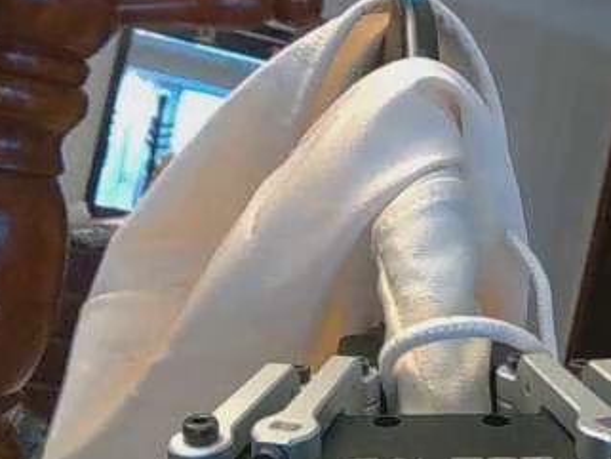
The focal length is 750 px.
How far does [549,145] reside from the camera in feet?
12.238

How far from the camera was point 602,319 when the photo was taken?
12.135 feet

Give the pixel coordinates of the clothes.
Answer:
(326, 206)

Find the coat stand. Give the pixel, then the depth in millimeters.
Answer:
(12, 92), 403 millimeters

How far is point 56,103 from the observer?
41.6cm

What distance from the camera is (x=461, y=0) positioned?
11.696 feet

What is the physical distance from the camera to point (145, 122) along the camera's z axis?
10.896ft

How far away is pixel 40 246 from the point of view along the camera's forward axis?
16.91 inches

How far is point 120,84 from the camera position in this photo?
3.285m

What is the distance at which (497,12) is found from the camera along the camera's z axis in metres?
3.605
